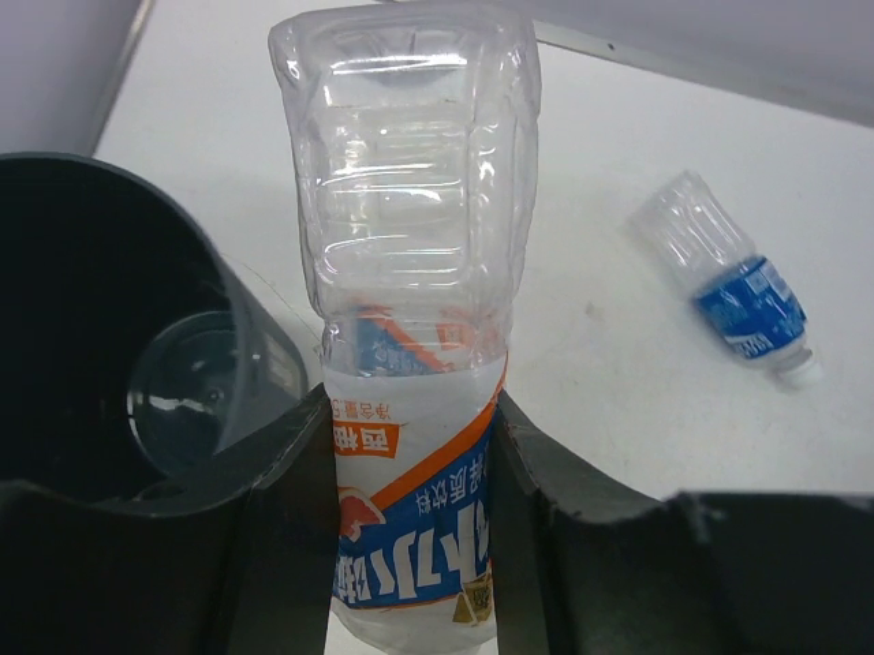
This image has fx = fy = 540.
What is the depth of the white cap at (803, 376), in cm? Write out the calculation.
Physical size ≈ 2.9 cm
Endpoints: (791, 358), (811, 386)
Size in pixels = √((811 - 791)² + (386 - 358)²) = 34 px
Depth = focal length × physical size / size in pixels = 540 × 2.9 / 34 = 46.1 cm
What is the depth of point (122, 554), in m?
0.043
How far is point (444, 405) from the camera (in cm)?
11.6
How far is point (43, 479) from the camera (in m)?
0.325
